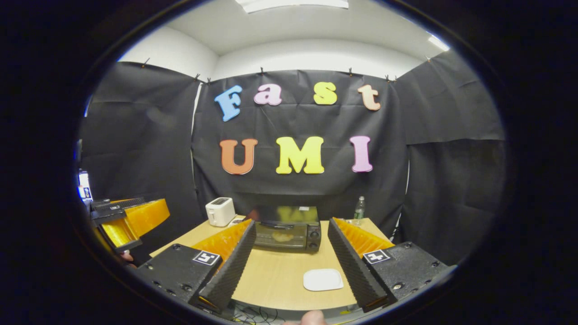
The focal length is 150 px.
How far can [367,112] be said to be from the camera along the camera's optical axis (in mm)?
1065

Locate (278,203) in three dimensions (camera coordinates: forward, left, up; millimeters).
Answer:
(1085, 89, -330)

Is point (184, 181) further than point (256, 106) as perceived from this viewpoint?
No

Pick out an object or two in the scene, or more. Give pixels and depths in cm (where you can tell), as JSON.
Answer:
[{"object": "white toaster", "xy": [220, 211], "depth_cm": 75.4}, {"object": "black electric oven", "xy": [286, 230], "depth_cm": 56.1}, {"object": "empty white plate", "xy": [323, 279]}, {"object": "plastic bottle", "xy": [358, 210], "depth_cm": 81.8}]

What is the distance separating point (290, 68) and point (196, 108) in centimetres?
97.9

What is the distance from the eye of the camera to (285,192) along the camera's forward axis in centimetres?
109.1

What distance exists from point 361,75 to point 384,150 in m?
0.911

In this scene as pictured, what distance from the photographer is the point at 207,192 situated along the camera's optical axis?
1.067 m

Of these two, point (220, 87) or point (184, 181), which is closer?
point (184, 181)

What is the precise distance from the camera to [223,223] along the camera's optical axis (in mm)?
768

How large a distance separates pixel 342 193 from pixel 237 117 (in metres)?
1.084

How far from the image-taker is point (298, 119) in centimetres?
109.8

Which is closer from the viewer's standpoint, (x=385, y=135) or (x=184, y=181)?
(x=184, y=181)

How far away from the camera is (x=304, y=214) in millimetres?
664

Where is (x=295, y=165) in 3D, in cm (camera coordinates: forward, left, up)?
(110.0, -3.8, 0.3)

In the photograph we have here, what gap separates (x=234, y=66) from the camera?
1118mm

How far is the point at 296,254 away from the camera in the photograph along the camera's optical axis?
0.567 metres

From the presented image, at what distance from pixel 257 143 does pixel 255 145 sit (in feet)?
0.052
